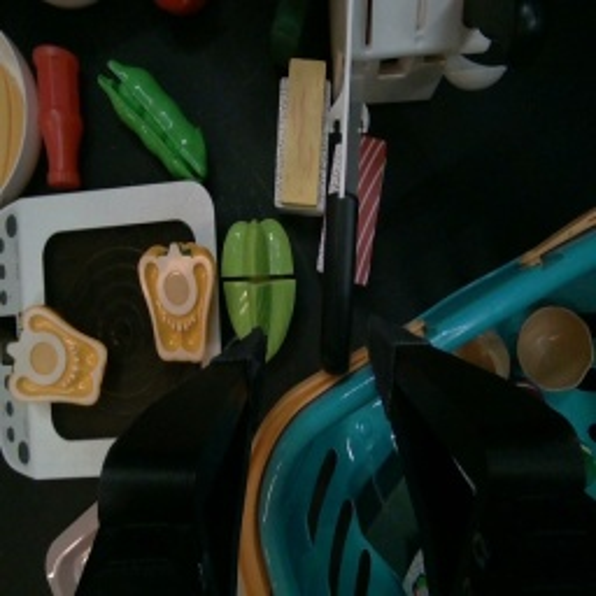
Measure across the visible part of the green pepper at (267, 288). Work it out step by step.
True span ≈ 5.2 cm
Opposite edges: (224, 293), (295, 285)
Span in pixels = √((295 − 224)² + (293 − 285)²) = 71 px
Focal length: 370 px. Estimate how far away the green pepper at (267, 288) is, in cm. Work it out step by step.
Depth = focal length × true span / span in pixels = 370 × 5.2 / 71 = 27.1 cm
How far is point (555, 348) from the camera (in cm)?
25.6
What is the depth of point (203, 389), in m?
0.095
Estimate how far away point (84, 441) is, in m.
0.269
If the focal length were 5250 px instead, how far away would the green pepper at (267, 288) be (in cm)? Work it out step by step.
Depth = focal length × true span / span in pixels = 5250 × 5.2 / 71 = 384.5 cm
